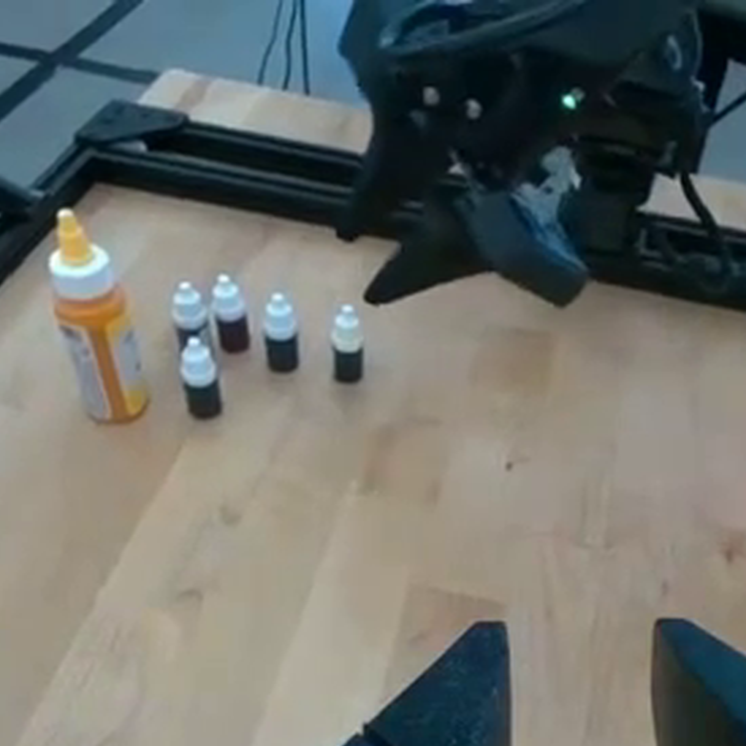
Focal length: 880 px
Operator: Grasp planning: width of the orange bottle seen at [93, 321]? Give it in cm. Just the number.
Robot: 3.3
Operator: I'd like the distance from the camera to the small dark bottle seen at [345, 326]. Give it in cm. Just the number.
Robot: 50.2
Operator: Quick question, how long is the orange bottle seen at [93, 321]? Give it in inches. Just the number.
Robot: 4.6
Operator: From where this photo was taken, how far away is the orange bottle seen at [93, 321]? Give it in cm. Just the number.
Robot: 42.7
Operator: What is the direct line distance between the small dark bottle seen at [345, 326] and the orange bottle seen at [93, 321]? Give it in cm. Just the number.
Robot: 13.4
